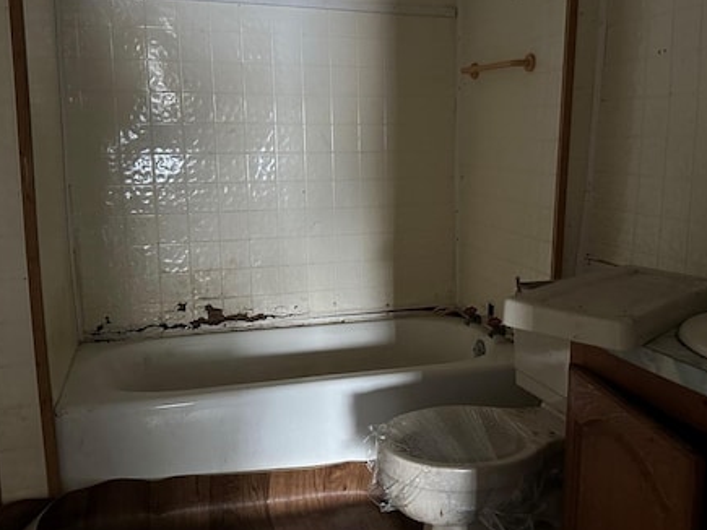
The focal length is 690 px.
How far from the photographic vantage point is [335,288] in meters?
3.06

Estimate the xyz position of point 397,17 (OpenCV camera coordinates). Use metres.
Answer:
(0.19, -1.07, 2.94)

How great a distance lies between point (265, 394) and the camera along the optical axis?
224 centimetres

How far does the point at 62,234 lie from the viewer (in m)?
2.55

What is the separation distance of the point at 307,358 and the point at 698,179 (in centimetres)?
168

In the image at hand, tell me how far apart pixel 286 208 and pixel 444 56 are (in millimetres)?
979

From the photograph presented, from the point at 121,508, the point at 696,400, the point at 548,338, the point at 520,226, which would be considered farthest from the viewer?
the point at 520,226

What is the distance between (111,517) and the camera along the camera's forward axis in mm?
2162

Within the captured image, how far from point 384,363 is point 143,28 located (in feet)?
5.44

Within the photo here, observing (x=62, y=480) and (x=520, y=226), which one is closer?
(x=62, y=480)

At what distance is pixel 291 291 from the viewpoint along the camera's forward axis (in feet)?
9.84

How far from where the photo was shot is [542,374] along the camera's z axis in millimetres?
1888

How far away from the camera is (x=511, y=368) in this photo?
7.94ft

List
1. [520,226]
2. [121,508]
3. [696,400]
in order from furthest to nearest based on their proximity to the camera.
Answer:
[520,226] → [121,508] → [696,400]

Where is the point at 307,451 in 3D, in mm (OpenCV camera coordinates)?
(-146, 606, 2295)

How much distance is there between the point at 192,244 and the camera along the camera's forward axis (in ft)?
9.30

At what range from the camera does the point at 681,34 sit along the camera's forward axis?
6.19 ft

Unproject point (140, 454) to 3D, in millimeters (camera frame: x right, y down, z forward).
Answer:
(-650, 579, 2188)

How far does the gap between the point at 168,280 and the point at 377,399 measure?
41.0 inches

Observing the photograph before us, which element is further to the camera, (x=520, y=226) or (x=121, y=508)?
(x=520, y=226)

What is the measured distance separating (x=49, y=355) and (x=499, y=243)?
1.69 meters

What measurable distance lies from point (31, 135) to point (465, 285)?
190 cm
